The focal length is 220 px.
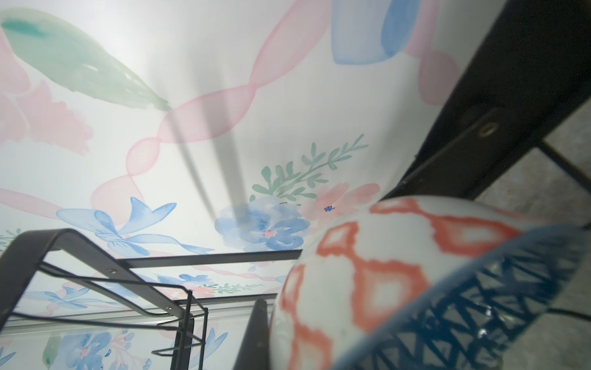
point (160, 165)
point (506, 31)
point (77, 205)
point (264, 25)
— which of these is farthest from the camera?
point (77, 205)

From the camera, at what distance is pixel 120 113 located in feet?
0.51

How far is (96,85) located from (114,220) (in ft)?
0.62

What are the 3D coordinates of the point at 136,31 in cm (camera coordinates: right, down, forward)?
(-9.4, -8.5, 12.1)

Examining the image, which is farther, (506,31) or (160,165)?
(160,165)

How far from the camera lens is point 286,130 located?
18.8cm

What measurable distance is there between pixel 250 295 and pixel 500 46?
62.9cm

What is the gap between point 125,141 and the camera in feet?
0.57

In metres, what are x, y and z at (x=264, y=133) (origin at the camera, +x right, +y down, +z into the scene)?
(-0.027, -0.041, 0.186)

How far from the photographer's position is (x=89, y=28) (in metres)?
0.12

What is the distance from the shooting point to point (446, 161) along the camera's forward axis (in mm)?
97

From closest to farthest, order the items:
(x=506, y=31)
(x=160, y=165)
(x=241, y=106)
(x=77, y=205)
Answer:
(x=506, y=31), (x=241, y=106), (x=160, y=165), (x=77, y=205)

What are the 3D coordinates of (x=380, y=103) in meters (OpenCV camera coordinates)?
(0.065, -0.060, 0.178)

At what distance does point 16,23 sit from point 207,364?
0.68 metres

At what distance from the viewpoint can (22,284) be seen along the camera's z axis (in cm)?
7.4

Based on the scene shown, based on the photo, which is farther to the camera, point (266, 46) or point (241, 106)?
point (241, 106)

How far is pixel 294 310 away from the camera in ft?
0.21

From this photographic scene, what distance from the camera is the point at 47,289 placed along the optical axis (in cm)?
41.6

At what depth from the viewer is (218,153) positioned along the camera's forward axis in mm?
198

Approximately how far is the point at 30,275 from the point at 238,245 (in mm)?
278

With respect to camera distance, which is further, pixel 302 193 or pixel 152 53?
pixel 302 193

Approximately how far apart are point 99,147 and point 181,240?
6.98 inches

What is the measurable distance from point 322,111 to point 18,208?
1.170 feet
